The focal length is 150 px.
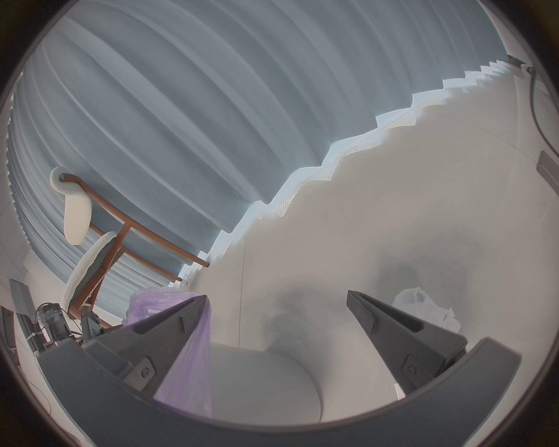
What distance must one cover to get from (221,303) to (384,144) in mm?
724

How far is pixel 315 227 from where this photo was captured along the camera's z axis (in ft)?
1.243

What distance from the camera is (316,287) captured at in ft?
0.900

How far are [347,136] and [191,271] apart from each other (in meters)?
1.011

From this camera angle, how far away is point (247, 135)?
0.445 metres

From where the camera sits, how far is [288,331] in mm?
250

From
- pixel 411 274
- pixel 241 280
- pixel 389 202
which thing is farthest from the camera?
pixel 241 280

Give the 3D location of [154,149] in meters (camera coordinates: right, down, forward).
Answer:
(-0.433, -0.256, 0.390)

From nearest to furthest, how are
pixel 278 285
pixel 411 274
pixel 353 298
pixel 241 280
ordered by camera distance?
pixel 353 298 < pixel 411 274 < pixel 278 285 < pixel 241 280

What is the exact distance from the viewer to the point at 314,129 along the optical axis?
43.4cm

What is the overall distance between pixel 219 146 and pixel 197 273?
0.631 m

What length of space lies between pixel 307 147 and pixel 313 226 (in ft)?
0.834

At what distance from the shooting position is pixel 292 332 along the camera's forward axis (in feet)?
0.802

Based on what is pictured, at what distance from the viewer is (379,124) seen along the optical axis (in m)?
0.419

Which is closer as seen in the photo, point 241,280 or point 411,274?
point 411,274

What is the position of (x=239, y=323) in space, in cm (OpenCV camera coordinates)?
(-10.3, 25.8, 33.8)

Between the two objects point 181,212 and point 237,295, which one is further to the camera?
point 181,212

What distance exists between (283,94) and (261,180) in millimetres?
281

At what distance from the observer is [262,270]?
1.353ft

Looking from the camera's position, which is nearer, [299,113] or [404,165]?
[404,165]

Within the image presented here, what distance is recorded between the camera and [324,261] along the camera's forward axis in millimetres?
300

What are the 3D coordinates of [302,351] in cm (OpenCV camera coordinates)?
(4.1, 22.1, 20.9)

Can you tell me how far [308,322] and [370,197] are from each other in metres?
0.299
